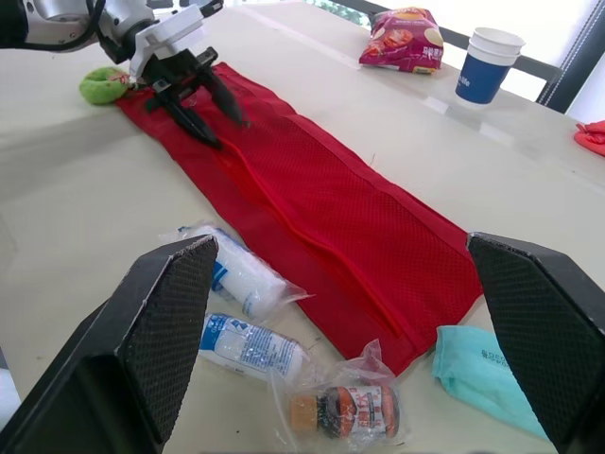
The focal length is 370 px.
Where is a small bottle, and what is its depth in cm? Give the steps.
Position in the image: (345, 411)
Edges: (289, 412), (399, 412)
Apparent size = 399 - 289 = 110 px
Physical size ≈ 6.4 cm
Distance = focal length · physical size / apparent size = 370 · 6.4 / 110 = 21.5 cm
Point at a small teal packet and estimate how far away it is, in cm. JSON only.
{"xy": [471, 368], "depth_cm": 24.1}
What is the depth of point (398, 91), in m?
0.58
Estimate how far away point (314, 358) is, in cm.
24.4
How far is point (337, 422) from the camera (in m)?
0.21
